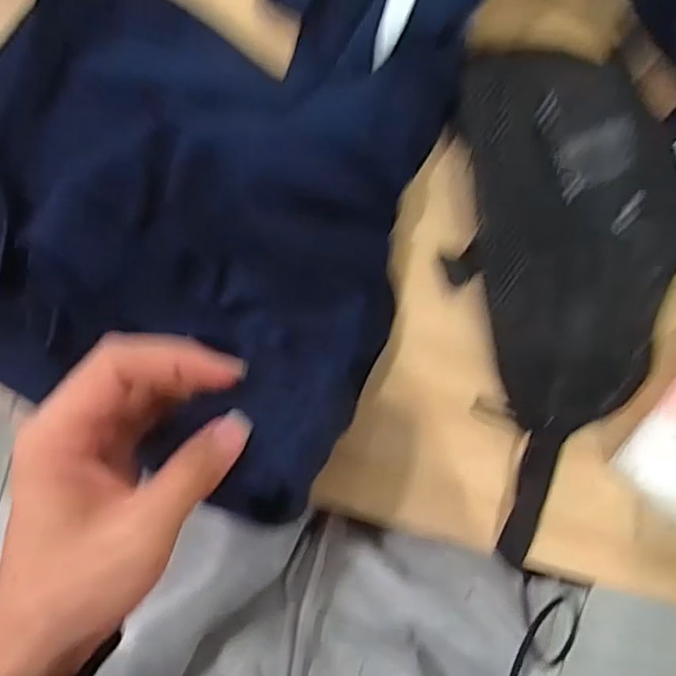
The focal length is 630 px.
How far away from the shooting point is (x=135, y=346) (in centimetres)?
25.9

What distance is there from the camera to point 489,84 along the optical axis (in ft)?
1.445

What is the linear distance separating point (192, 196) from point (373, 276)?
0.119 meters

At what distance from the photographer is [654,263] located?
0.419m

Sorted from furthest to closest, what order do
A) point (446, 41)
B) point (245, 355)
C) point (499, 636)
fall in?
point (499, 636) → point (446, 41) → point (245, 355)

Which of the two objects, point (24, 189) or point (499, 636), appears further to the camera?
point (499, 636)

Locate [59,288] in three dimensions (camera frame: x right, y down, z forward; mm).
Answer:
(-170, -28, 394)

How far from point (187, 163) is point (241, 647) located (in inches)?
12.04

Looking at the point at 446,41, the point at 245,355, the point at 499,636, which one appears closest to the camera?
the point at 245,355

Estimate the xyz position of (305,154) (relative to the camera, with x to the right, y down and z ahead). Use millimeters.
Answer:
(-19, -105, 387)

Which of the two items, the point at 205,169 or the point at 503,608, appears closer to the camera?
the point at 205,169

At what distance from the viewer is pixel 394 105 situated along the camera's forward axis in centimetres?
40.5

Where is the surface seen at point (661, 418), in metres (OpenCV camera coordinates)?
(0.233, 0.059, 0.440)

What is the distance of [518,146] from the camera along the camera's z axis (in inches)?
17.00

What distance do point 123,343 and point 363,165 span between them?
0.658 feet

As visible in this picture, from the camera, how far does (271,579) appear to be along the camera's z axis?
0.438 metres

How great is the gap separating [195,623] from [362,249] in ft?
0.881

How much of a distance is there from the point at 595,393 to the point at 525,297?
82mm

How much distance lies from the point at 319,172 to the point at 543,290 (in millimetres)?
162

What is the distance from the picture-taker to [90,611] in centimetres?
24.9

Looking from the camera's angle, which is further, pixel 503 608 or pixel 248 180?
pixel 503 608

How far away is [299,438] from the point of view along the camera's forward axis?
37.5 cm

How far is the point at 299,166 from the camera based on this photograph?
0.386 m
